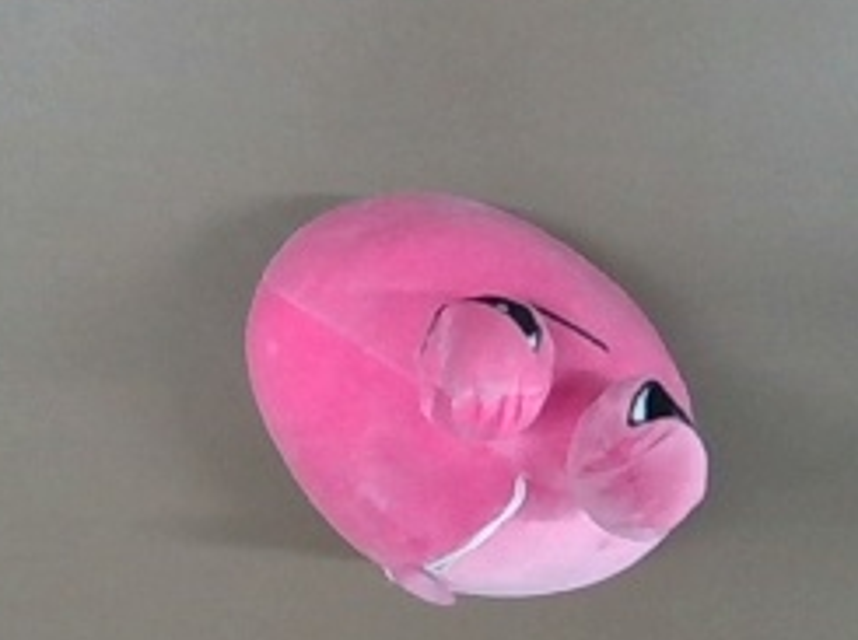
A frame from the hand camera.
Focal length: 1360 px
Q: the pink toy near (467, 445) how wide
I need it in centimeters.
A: 14.5 centimeters
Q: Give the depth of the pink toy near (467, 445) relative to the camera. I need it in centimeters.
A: 46.1 centimeters
